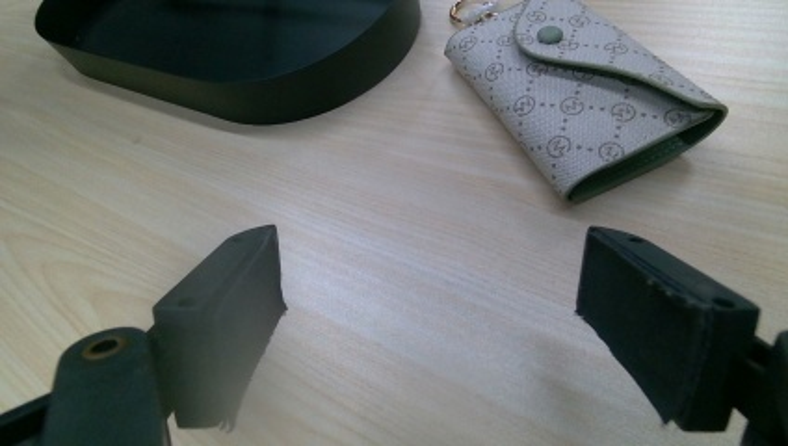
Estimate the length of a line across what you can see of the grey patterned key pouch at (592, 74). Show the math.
Actual size: about 6.0 cm
Edges: (516, 138), (634, 41)
Size in the image = sqrt((634 - 516)^2 + (138 - 41)^2) = 153 px
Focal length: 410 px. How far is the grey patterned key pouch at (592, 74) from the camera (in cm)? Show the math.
Depth = focal length * actual size / size in the image = 410 * 6.0 / 153 = 16.1 cm
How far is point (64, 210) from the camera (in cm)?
21.5
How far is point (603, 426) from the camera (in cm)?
11.8
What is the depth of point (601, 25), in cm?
16.9
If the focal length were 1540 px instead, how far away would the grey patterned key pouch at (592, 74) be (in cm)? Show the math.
Depth = focal length * actual size / size in the image = 1540 * 6.0 / 153 = 60.4 cm
